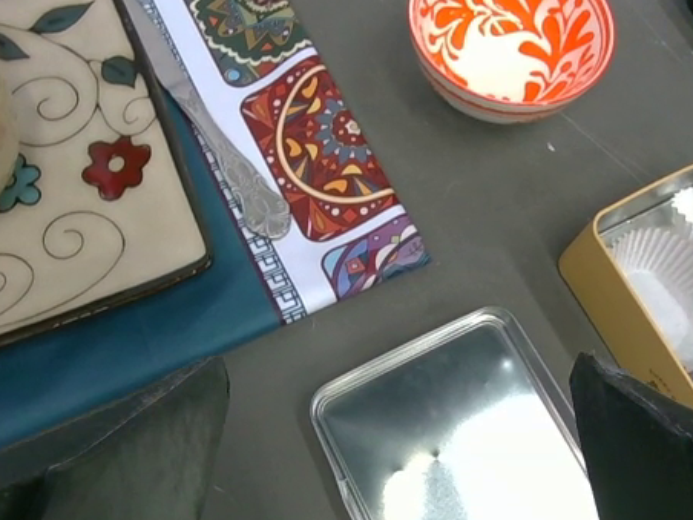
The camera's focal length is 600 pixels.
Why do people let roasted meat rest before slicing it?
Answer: Resting helps the meat hold on to its juices when it's cut.
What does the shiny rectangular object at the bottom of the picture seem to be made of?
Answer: It seems to be made of thin, shiny metal.
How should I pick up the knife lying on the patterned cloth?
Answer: Grip it by its ornate handle and keep your fingers away from the blade.
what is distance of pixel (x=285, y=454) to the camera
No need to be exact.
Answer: 29 centimetres
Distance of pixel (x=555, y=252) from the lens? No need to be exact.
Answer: 34 centimetres
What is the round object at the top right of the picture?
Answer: A red and white patterned bowl
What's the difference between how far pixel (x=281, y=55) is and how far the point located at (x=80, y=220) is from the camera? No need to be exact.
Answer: 5 centimetres
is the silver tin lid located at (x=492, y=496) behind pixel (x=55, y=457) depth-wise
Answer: yes
